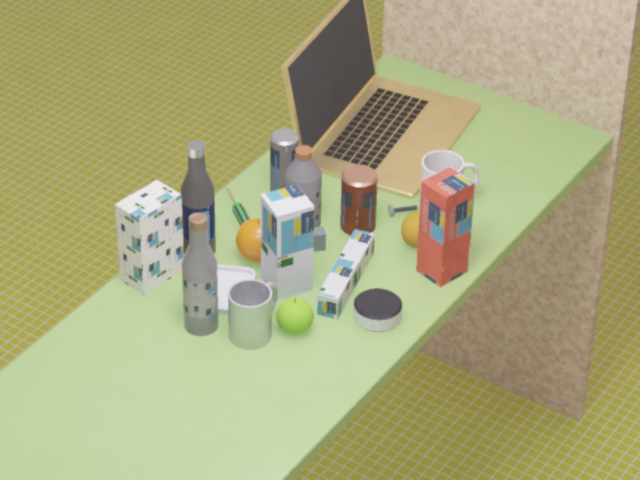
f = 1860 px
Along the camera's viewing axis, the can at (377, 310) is 3.18 m out.
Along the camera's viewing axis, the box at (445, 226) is 3.21 m out.
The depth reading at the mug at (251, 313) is 3.10 m.
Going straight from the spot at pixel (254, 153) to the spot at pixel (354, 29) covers 1.28 m.
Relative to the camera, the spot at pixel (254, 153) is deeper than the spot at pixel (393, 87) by 1.16 m.
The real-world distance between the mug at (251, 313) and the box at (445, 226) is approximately 0.38 m.
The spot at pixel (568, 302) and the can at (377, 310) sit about 0.90 m from each other.
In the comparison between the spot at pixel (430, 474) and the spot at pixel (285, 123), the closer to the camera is the spot at pixel (430, 474).
